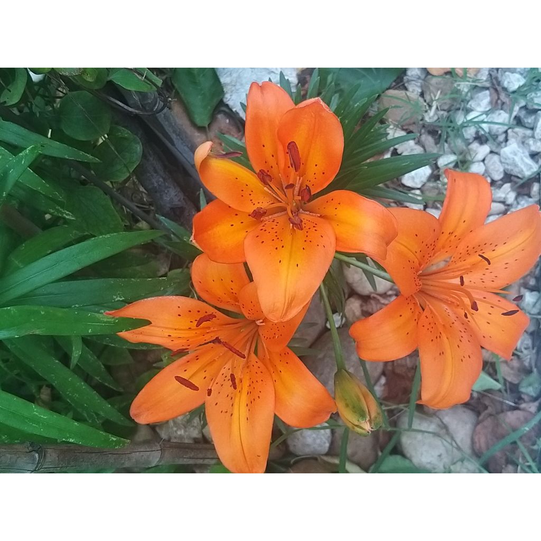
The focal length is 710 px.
**Looking at this photo, what's the depth of the broad green leaf @ [104, 290]? Reply in plain English.**
About 478 mm.

**Looking at this photo, what's the depth of the orange lily flower @ [286, 202]? Reply in plain English.**
About 438 mm.

**Looking at this photo, what's the depth of the unopened bud? Reply in plain English.**
About 444 mm.

**Looking at this photo, what's the depth of the flower stem @ [333, 329]? Reply in plain English.**
About 469 mm.

**Looking at this photo, what's the depth of the point at [106, 171]? Reply in plain English.**
About 525 mm.

**Looking at this photo, what's the depth of the orange petal with dark spots @ [174, 322]? Reply in plain English.**
About 471 mm.

**What's the depth of the point at [53, 97] in this frame? Reply in plain English.**
Its depth is about 513 mm.

**What's the z-distance of the point at [143, 157] from the camera? Reply in plain English.**
The point at [143, 157] sits about 531 mm away.

